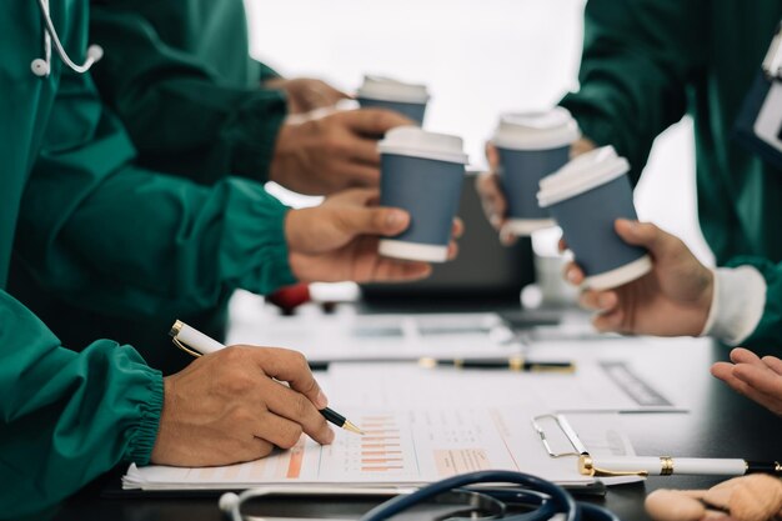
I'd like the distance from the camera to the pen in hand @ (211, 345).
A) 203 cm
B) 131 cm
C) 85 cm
C) 85 cm
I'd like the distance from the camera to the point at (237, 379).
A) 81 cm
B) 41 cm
A) 81 cm
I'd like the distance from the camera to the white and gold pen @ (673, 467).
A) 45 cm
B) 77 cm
B) 77 cm
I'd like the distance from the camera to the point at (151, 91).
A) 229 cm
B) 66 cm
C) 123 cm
C) 123 cm
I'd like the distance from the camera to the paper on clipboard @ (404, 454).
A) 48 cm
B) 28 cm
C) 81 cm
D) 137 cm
C) 81 cm
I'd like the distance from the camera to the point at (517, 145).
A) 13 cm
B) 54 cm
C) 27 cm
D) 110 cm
D) 110 cm
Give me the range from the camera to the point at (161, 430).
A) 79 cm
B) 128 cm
A) 79 cm
